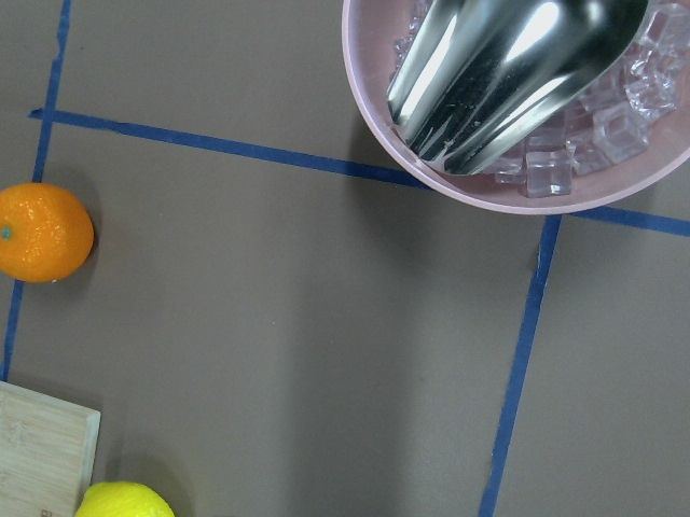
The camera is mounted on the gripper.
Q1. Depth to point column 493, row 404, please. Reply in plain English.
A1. The depth of point column 493, row 404 is 13.9 inches.

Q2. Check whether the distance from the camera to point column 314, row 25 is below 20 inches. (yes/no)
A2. yes

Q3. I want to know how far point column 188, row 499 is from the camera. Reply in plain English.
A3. The depth of point column 188, row 499 is 15.7 inches.

